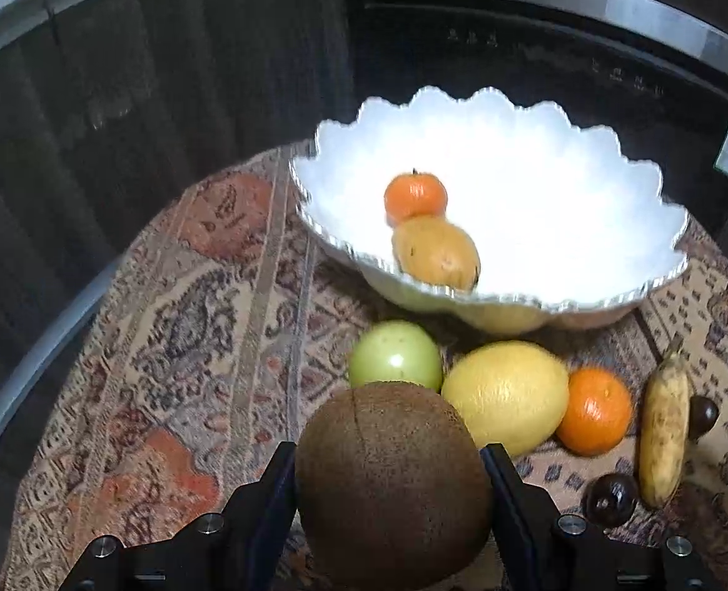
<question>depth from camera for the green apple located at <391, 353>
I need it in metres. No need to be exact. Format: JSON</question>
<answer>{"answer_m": 0.18}</answer>
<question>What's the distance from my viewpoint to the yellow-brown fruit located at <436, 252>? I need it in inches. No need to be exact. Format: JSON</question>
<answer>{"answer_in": 9}</answer>
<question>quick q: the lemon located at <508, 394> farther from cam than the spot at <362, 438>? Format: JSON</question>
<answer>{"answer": true}</answer>
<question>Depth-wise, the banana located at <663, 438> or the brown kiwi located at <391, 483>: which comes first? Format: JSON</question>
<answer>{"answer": "brown kiwi"}</answer>
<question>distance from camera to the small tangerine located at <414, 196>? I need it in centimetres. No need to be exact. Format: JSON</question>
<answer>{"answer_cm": 27}</answer>
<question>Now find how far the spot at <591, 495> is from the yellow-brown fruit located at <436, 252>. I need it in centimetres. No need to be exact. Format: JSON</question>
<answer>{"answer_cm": 16}</answer>
